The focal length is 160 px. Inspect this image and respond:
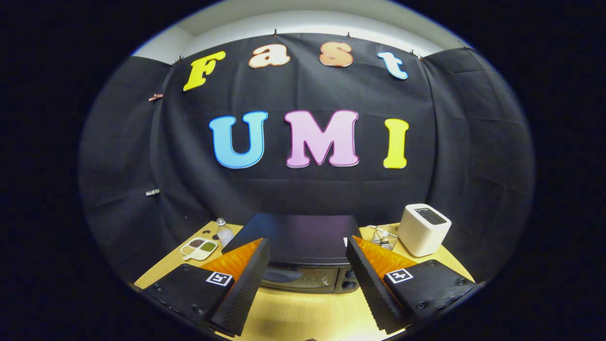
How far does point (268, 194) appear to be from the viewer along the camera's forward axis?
0.796 m

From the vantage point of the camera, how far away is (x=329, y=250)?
11.67 inches

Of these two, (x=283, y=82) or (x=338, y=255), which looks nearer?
(x=338, y=255)

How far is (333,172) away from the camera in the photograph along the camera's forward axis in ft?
2.559

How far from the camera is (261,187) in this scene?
790mm

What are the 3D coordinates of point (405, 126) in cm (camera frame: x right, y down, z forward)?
(58.4, -29.8, 74.0)

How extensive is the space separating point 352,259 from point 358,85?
912 mm

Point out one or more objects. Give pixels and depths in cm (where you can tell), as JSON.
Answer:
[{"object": "small clear bottle", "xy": [225, 232]}, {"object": "white slot toaster", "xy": [423, 229], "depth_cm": 38.1}, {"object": "glass door", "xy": [294, 277]}, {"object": "toaster oven", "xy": [302, 252], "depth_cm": 29.8}, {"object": "desk", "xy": [302, 315]}, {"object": "small divided dish", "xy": [199, 248], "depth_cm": 48.2}]

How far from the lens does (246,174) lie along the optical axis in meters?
0.782

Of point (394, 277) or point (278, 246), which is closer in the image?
point (394, 277)

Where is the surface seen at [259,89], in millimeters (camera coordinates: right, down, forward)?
(-233, -495, 712)

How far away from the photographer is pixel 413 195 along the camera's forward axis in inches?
31.82

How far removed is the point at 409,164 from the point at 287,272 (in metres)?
0.879

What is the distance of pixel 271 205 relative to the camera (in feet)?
2.640

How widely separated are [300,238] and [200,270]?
0.323 m

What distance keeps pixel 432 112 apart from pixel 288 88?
928mm

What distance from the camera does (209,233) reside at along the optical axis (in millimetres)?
642

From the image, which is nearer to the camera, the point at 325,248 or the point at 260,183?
the point at 325,248
